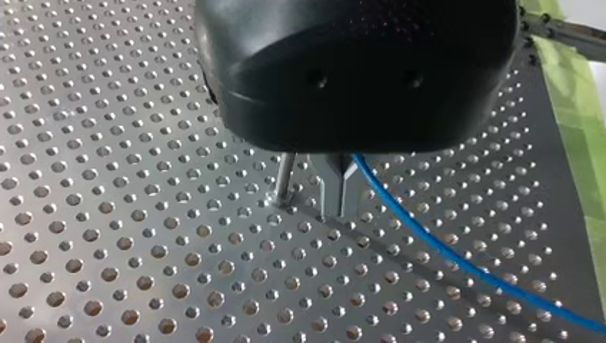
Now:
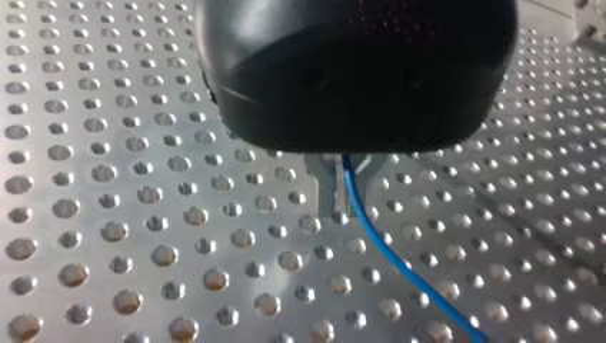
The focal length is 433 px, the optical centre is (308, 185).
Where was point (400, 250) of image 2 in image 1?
[317, 309]
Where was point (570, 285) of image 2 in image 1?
[439, 302]
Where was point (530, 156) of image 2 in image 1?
[413, 192]
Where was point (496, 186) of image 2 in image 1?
[386, 230]
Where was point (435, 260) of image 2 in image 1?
[342, 310]
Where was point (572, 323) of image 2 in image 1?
[439, 334]
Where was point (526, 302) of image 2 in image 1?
[407, 325]
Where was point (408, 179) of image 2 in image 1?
[319, 243]
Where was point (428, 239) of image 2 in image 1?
[336, 293]
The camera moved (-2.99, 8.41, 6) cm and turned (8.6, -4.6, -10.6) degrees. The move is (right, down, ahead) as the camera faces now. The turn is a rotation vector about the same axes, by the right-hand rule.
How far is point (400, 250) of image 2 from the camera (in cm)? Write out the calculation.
Same point in image 1: (317, 309)
Lens distortion: small
Corrected for the turn = (317, 309) rotated by (-8.6, 4.6, 10.6) degrees = (323, 386)
Disparity in y = 386 - 250 = 136 px
Pixels from centre = 386 - 185 = 201 px
Depth = (focal length * move down - pixels from centre * move ahead) / disparity = (433 * 8.41 - 201 * 6) / 136 = (3641.53 - 1206) / 136 = 2435.53 / 136 = 17.9 cm
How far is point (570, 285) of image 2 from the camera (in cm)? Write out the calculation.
Same point in image 1: (439, 302)
Lens distortion: small
Corrected for the turn = (439, 302) rotated by (-8.6, 4.6, 10.6) degrees = (454, 407)
Disparity in y = 407 - 285 = 122 px
Pixels from centre = 407 - 185 = 222 px
Depth = (focal length * move down - pixels from centre * move ahead) / disparity = (433 * 8.41 - 222 * 6) / 122 = (3641.53 - 1332) / 122 = 2309.53 / 122 = 18.9 cm
